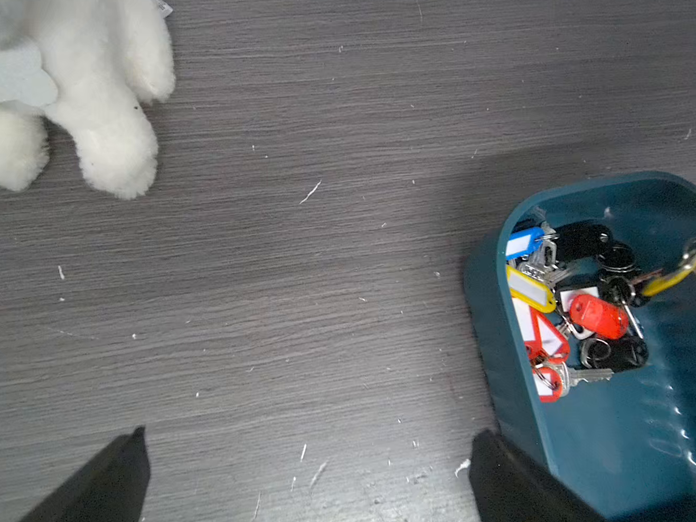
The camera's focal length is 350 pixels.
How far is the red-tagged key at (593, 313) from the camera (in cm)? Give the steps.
Physical size ≈ 4.9 cm
Endpoints: (571, 302), (627, 330)
Size in the image = √((627 − 571)² + (330 − 302)²) = 63 px
Distance = focal length × physical size / size in the image = 350 × 4.9 / 63 = 27.2 cm
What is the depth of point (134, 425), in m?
0.23
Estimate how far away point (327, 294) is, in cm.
26.2
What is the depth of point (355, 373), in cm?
25.2
